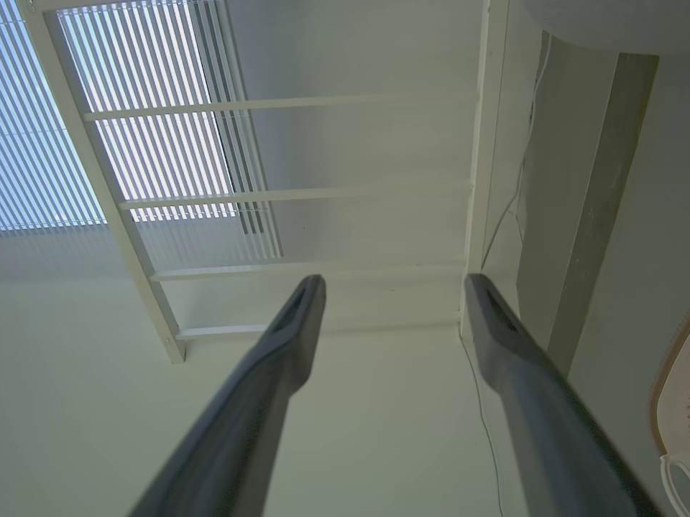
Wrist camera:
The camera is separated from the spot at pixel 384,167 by 100.7 cm.
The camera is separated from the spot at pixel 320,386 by 99.0 cm.
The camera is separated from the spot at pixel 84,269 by 117.9 cm.
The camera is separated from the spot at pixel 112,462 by 99.2 cm.
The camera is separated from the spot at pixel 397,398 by 96.1 cm.
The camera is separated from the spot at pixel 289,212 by 106.4 cm.
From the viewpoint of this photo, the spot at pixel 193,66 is 79.5 cm away.
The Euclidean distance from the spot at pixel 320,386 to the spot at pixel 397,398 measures 21.6 cm.
